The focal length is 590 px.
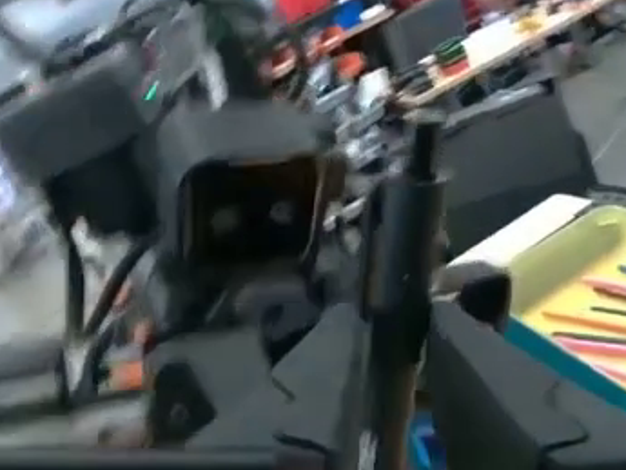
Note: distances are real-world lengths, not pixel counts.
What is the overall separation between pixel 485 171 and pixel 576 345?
151.8cm

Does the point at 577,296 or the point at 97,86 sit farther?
the point at 577,296

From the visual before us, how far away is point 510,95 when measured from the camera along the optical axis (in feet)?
6.571

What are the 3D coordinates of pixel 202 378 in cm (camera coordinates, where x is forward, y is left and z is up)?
(16.0, 2.9, -3.8)

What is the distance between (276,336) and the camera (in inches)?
7.53

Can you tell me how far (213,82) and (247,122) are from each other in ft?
0.116

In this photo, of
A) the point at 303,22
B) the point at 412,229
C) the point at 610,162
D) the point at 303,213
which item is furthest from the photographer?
the point at 610,162

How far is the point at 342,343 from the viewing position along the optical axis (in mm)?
86

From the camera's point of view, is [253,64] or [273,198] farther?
[253,64]

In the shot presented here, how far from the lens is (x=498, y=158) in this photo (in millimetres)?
1982

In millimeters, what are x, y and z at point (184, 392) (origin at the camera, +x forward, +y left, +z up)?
(163, 35, -43)

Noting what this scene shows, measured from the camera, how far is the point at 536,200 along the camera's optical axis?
1958 millimetres

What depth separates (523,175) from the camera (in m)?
1.960

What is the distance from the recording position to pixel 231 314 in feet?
0.617

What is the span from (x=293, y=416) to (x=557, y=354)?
47.1 cm

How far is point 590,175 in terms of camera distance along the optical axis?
1.994 m

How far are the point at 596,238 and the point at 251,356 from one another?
0.583m

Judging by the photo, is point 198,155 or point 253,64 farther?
point 253,64

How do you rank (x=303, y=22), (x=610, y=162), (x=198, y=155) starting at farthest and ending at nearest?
(x=610, y=162), (x=303, y=22), (x=198, y=155)

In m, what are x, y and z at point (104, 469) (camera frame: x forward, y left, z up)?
(0.035, 0.012, -0.014)

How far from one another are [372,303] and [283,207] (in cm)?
10.0

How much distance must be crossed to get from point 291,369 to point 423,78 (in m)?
2.402

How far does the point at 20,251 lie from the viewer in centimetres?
489.9
